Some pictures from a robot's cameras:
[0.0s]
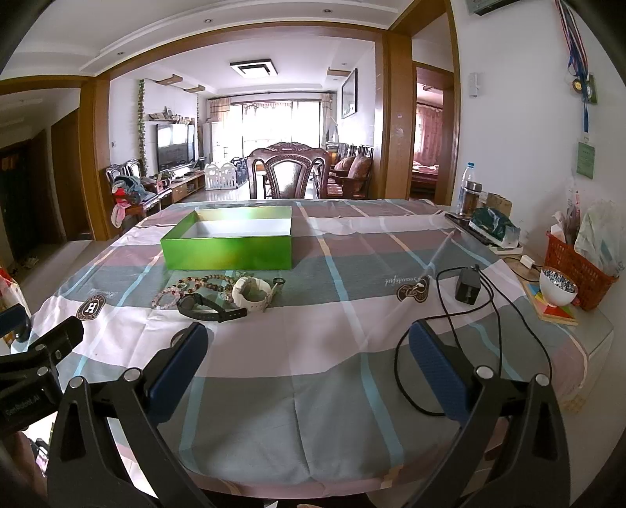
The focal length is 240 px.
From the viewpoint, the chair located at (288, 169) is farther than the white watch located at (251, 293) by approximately 33.0 inches.
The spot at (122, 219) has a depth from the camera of 97.4 inches.
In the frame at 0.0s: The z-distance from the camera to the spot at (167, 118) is 138.6 inches.
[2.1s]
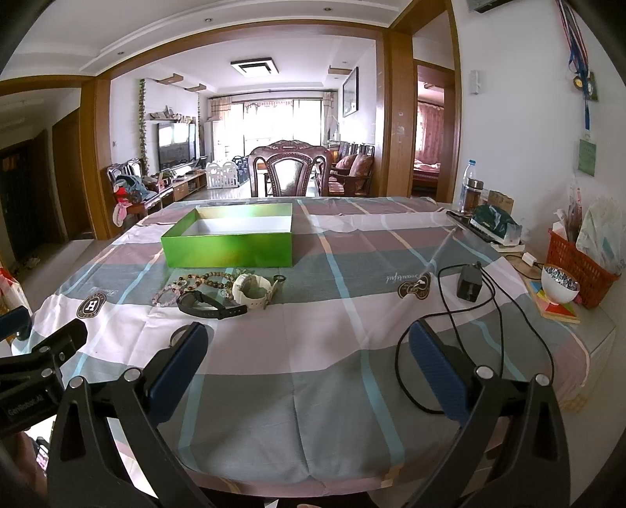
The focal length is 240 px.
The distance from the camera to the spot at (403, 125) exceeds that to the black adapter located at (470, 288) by 66.2 inches.
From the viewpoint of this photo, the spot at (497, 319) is 12.3 inches away.
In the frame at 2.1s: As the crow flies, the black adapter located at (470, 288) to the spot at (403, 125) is 88.9 inches.
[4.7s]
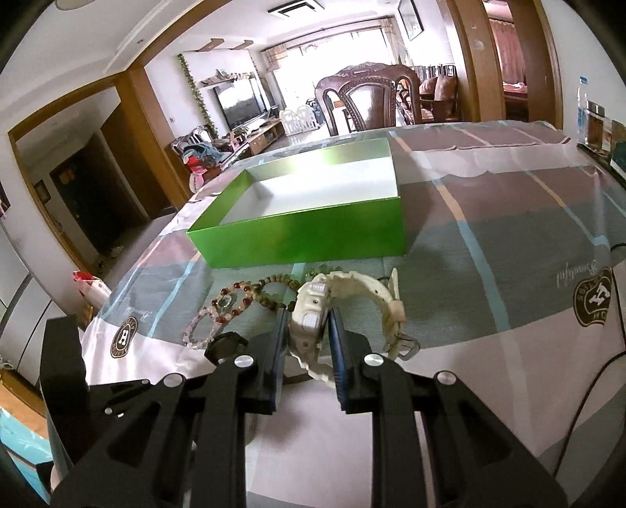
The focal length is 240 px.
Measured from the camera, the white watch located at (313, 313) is 4.4 inches away.
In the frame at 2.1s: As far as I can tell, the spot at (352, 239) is 23.3 inches from the camera.
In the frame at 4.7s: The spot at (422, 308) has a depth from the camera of 7.7 inches.
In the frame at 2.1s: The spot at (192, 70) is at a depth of 118.9 inches.
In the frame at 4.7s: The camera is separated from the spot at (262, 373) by 2.9 inches.
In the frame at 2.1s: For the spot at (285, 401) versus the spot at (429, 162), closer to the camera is the spot at (285, 401).
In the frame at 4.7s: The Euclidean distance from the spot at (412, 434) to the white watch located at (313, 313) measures 3.0 inches.
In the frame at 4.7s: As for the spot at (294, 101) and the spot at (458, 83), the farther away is the spot at (294, 101).
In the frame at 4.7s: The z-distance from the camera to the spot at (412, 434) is 1.7 inches.
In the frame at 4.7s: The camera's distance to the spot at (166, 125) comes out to 100.0 inches.
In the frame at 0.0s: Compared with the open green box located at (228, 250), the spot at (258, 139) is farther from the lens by 194.2 inches.
